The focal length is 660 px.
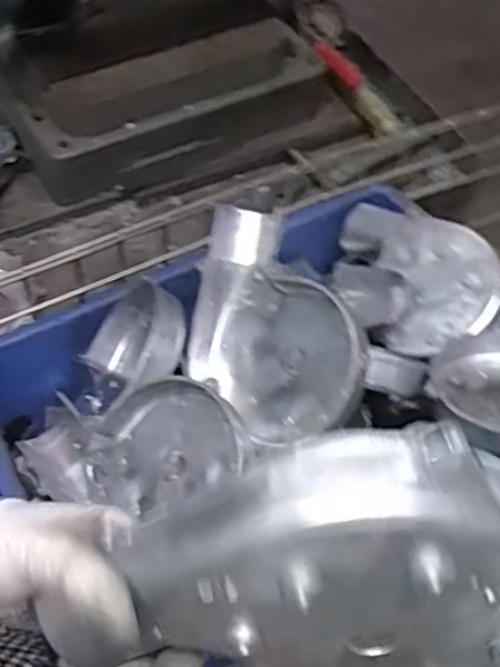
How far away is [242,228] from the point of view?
1.862 feet

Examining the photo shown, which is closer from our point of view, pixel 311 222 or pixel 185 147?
pixel 311 222

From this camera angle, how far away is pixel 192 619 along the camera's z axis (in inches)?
9.55

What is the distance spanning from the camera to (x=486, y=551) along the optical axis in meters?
0.222

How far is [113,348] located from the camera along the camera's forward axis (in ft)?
2.118

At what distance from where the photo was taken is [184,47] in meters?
0.930

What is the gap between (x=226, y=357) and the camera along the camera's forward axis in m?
0.577

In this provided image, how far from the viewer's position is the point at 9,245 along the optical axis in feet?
2.794

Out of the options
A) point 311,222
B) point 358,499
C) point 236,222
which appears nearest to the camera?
point 358,499

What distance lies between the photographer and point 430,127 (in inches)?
31.46

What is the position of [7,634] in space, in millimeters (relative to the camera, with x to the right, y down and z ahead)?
(-194, 242, 482)

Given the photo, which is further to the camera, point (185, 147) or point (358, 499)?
point (185, 147)

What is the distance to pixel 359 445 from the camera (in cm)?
22.9

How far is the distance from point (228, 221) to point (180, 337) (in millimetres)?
106

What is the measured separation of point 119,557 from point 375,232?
58.0 centimetres

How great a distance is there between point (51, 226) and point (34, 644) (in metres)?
0.560

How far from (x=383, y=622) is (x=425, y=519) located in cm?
6.2

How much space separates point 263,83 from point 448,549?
0.869 m

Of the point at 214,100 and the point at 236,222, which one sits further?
the point at 214,100

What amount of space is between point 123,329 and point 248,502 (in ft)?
1.447

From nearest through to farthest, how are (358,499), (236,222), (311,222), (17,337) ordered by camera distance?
1. (358,499)
2. (236,222)
3. (17,337)
4. (311,222)

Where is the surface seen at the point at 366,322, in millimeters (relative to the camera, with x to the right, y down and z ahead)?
(101, -5, 608)

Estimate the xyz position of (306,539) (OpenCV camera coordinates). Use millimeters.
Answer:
(18, 69, 213)
